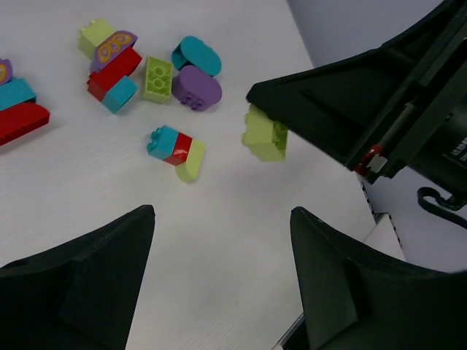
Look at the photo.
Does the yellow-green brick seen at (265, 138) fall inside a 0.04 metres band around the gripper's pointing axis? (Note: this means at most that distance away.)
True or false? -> True
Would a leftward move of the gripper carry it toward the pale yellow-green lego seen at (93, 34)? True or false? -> True
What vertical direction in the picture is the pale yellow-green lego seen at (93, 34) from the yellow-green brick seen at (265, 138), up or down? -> Up
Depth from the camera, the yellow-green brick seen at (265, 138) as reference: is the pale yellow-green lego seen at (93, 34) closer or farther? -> Farther
